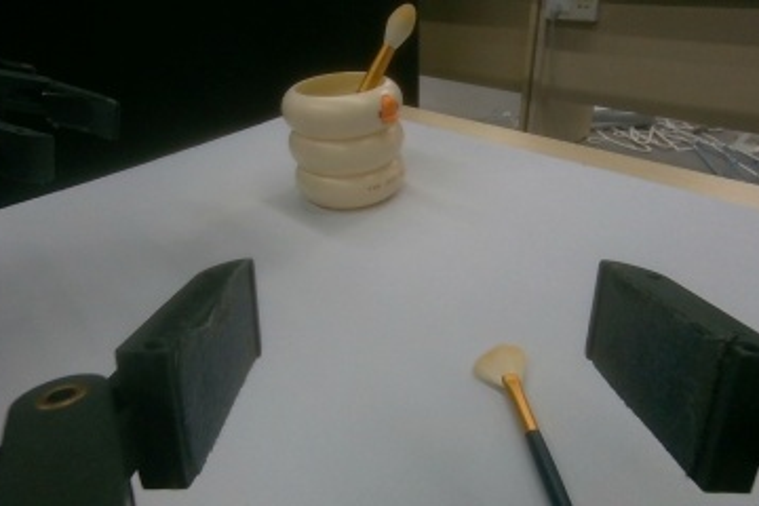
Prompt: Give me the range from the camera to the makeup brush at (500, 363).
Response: Around 24.6 cm.

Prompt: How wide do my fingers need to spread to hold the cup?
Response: Around 9.6 cm.

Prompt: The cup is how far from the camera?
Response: Around 36.9 cm.

